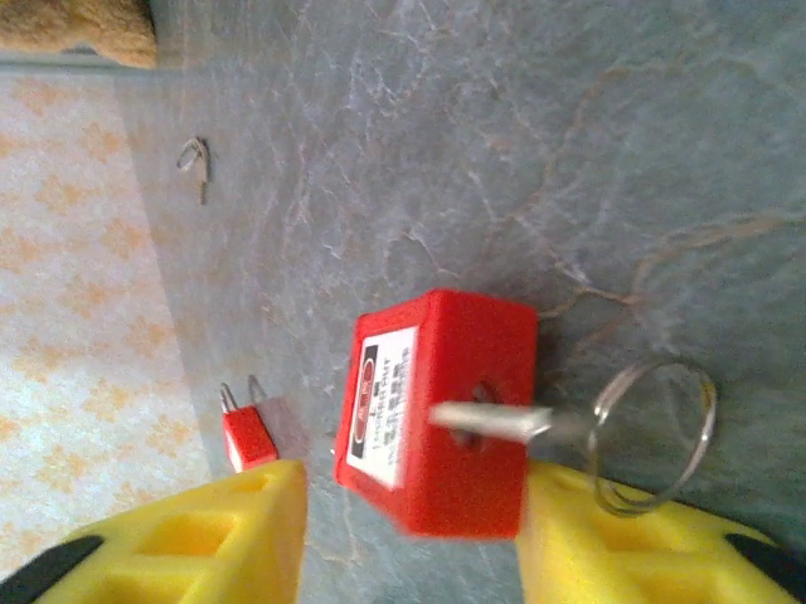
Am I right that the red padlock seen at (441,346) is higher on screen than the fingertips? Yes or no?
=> yes
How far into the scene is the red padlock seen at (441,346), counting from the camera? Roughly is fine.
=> 0.08 meters
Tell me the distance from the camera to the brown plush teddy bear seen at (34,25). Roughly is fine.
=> 0.30 meters
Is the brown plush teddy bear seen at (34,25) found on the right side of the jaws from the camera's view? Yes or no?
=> no
